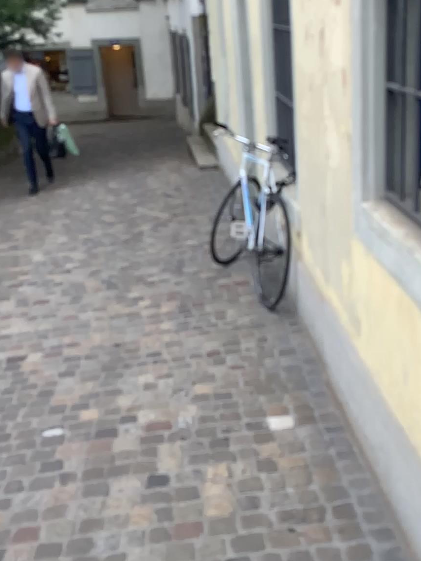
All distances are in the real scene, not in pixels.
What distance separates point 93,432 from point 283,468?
2.84 feet

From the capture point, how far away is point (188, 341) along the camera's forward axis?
4089 mm

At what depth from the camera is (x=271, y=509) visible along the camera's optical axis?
2.57 meters

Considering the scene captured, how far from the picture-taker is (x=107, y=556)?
2.42 m

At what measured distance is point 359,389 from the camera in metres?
2.84

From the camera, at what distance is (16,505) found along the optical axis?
2755mm

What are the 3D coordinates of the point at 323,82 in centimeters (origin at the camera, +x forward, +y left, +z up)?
(350, -53, 93)

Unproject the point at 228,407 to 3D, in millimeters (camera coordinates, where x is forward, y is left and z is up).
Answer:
(3321, -78, -547)

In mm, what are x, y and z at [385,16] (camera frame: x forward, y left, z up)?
(2245, -528, 797)

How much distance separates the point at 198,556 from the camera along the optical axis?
7.80 ft

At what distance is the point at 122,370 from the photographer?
3.83m

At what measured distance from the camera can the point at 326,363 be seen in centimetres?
357

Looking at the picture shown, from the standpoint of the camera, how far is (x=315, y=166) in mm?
3703
